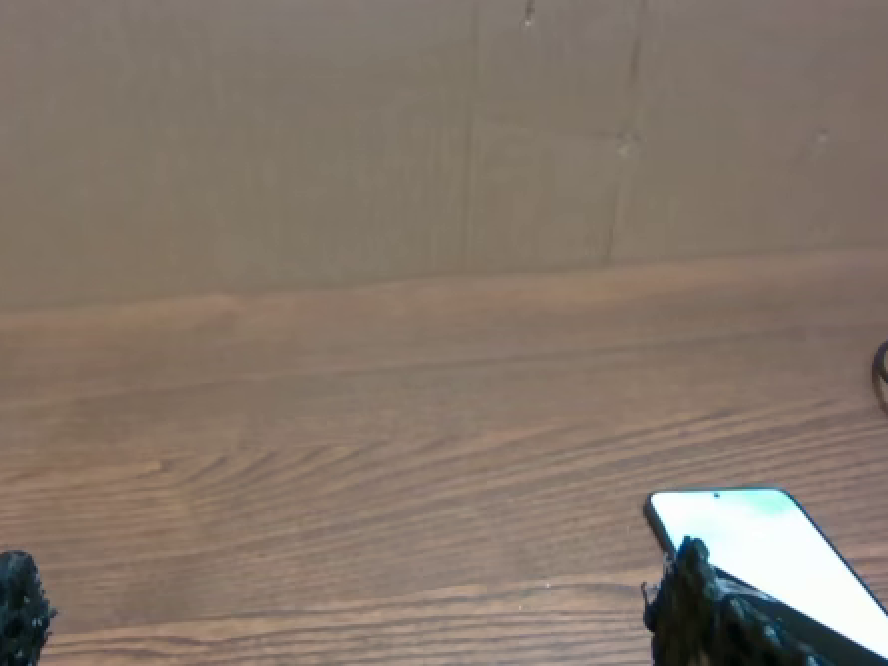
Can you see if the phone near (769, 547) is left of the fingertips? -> No
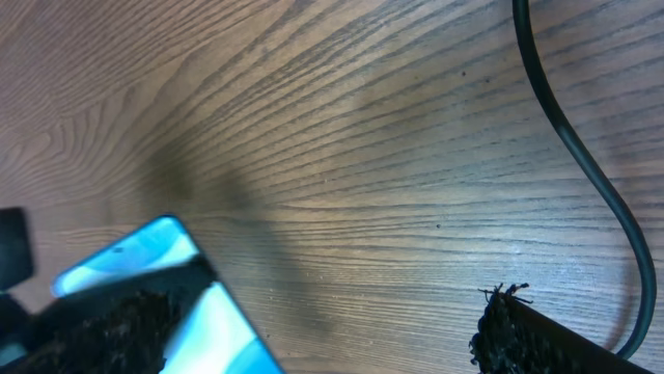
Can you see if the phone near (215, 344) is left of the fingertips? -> Yes
